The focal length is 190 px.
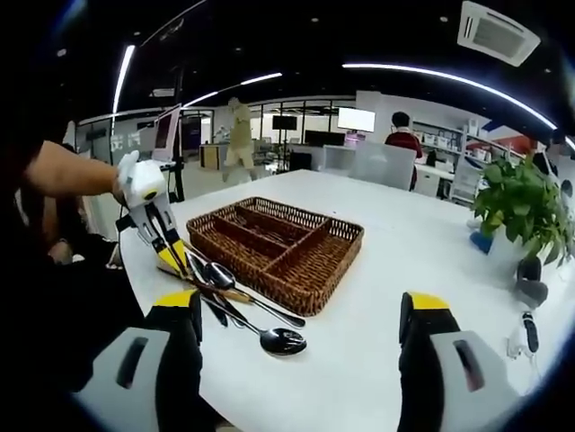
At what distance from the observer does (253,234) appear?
0.384m

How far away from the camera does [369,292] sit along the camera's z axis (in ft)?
0.976

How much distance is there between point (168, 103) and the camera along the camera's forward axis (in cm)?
432.6

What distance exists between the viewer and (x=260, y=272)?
0.272 m

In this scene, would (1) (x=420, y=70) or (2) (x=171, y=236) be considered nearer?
(2) (x=171, y=236)

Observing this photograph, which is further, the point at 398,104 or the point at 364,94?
the point at 364,94

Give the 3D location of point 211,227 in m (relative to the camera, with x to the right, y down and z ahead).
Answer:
(-0.228, 0.044, 0.464)

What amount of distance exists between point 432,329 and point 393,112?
17.807ft

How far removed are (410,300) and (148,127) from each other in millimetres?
7082

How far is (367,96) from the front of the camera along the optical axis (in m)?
4.396

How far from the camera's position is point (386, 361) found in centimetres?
17.0

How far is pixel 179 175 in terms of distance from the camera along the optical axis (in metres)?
0.799

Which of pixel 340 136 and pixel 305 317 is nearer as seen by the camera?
pixel 305 317

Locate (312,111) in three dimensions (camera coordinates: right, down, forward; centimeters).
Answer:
(43.8, -308.0, 531.6)

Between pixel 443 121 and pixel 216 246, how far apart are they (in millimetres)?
5234

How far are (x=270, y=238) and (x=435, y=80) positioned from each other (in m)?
4.876

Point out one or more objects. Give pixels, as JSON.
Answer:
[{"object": "tray", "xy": [278, 238]}, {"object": "potted plant", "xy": [521, 202]}]

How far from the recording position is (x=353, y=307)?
0.882ft
